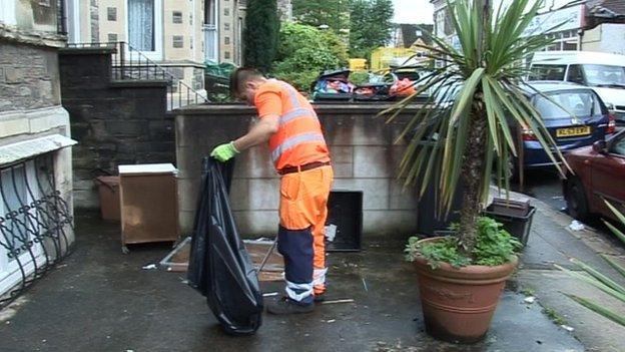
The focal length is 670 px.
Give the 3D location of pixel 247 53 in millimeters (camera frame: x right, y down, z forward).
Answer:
(-2221, -4201, 23156)

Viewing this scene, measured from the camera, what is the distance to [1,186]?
16.8 ft

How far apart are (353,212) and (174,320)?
243 centimetres

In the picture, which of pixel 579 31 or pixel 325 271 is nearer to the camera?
pixel 325 271

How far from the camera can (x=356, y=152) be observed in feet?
22.4

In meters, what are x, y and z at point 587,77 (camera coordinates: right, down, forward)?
(7.18, -2.56, 17.59)

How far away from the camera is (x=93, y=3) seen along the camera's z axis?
1245 cm

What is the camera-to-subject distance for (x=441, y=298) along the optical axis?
4.29 m

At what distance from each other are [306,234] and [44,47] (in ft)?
9.69

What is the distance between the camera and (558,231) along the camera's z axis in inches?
306

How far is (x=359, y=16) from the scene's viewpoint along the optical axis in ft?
202

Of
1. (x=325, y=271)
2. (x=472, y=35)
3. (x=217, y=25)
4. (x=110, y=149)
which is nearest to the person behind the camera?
(x=472, y=35)

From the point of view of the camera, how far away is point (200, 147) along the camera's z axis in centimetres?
677

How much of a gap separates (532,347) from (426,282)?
79cm

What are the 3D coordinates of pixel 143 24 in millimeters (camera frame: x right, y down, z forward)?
(-3494, -3132, 13945)

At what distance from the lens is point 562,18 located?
24.0 m

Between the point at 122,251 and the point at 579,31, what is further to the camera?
the point at 579,31

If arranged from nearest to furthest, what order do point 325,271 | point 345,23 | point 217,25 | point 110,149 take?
point 325,271 < point 110,149 < point 217,25 < point 345,23

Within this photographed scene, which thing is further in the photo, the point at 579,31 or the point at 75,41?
the point at 579,31

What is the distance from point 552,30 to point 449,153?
1.19 m

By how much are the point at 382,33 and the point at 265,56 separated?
3934 cm

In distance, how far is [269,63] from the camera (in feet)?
76.7

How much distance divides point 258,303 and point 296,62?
2071cm
